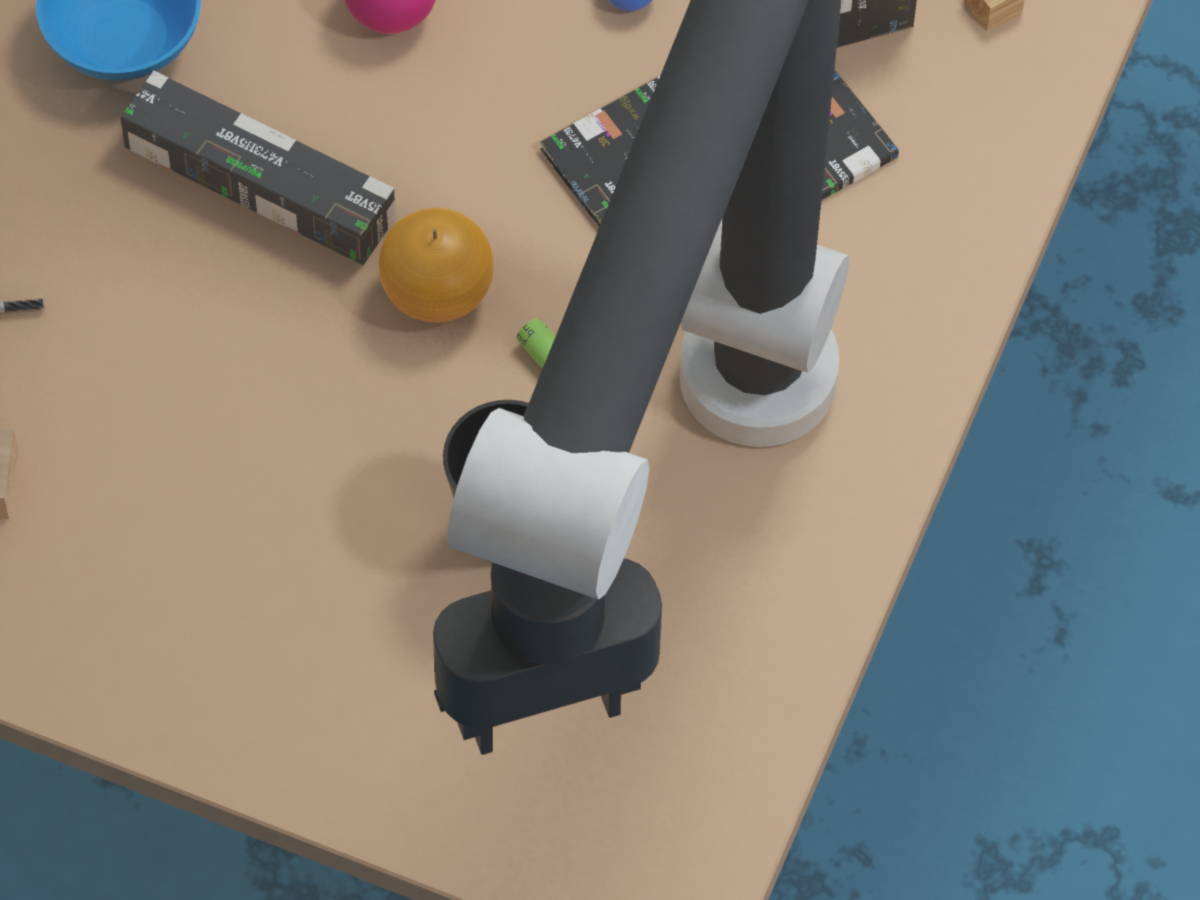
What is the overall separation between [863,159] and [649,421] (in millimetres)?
247

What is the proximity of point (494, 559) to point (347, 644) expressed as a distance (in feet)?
1.636

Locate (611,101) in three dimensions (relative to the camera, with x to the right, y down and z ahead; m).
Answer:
(0.008, -0.240, 3.175)

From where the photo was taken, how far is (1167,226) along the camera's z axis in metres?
3.925

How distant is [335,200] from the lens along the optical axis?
308.9cm

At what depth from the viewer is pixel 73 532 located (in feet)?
9.894

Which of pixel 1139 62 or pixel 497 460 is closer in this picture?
pixel 497 460

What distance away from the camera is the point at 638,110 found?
124.42 inches

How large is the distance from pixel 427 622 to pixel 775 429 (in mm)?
262

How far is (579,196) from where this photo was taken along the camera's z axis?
10.294 ft

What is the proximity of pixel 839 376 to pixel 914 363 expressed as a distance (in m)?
0.051

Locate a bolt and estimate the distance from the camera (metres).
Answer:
(22, 305), 3.086 metres

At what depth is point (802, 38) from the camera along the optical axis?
2.656 m

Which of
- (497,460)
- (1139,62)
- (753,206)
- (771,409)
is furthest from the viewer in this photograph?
(1139,62)

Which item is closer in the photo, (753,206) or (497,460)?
(497,460)

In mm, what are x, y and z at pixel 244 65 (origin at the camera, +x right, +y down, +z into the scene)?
(-246, -266, 3187)

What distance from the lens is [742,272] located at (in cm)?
289.7

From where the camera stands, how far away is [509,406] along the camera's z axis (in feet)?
9.692
